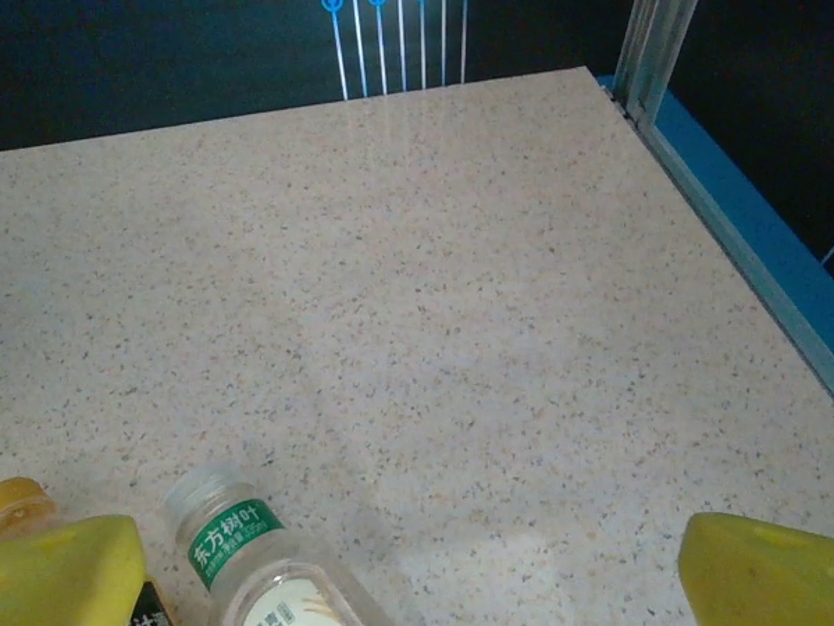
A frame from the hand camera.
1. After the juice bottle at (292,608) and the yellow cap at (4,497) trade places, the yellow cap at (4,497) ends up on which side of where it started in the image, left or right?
Right
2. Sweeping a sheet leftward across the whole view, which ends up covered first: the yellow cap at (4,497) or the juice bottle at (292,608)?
The juice bottle
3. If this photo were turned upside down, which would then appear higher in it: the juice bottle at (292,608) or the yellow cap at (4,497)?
The juice bottle
